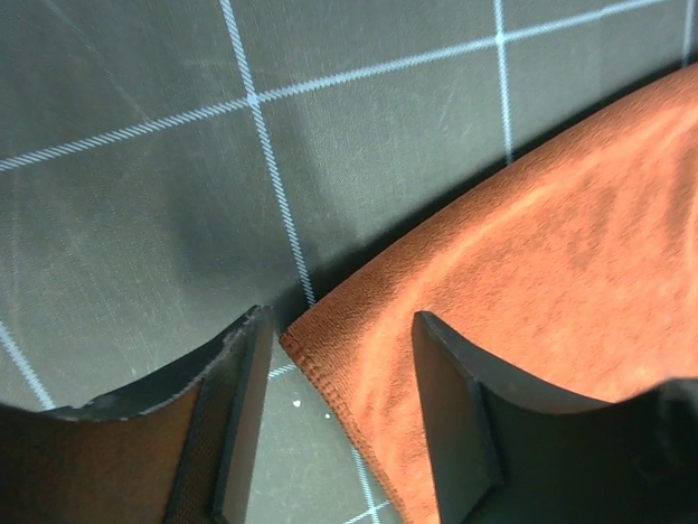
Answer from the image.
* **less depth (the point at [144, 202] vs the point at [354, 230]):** The point at [144, 202].
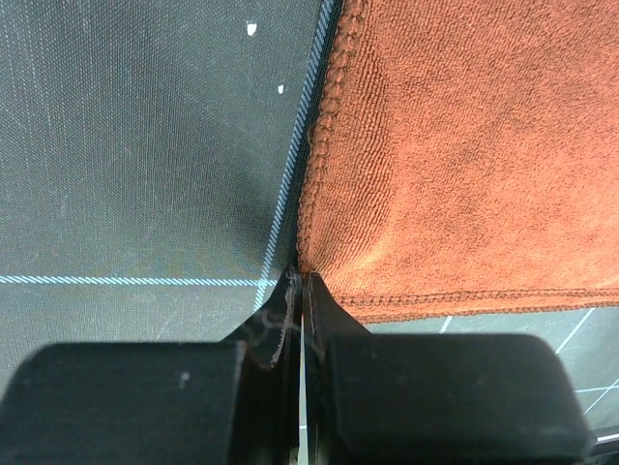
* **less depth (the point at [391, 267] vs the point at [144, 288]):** The point at [144, 288].
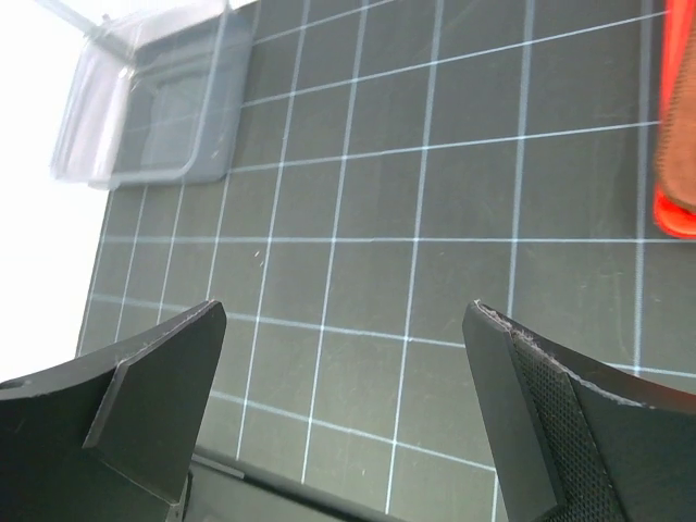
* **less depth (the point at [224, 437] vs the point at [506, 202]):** The point at [506, 202].
